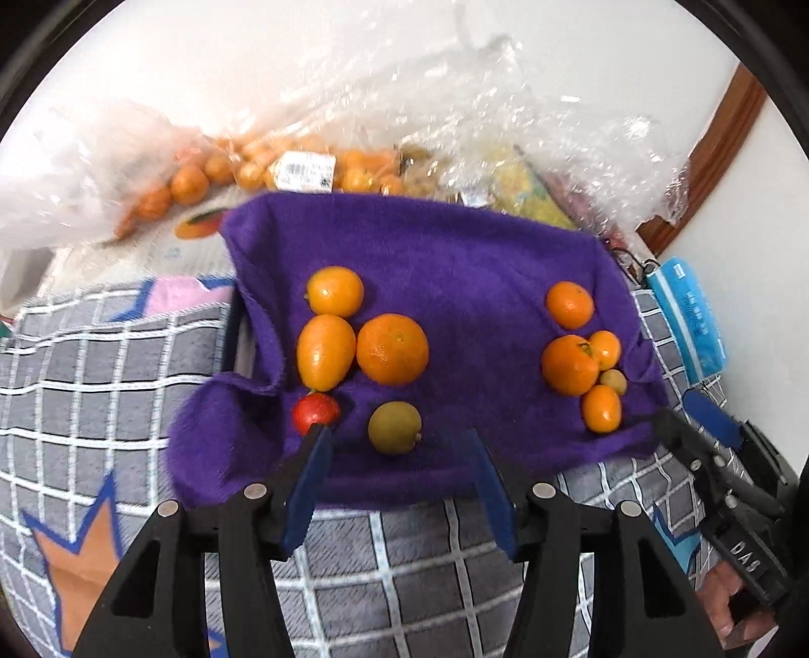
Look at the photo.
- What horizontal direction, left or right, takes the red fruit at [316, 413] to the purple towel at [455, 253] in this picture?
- Right.
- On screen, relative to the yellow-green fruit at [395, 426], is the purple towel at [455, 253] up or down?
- Up.
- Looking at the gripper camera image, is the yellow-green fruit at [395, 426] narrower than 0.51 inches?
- No.
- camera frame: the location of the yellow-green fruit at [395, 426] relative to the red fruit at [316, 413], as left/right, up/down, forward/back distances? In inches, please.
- Right: 1.5 inches, down: 0.3 inches, forward: 0.2 inches.
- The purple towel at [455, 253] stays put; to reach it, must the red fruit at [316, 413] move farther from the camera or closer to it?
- Farther.
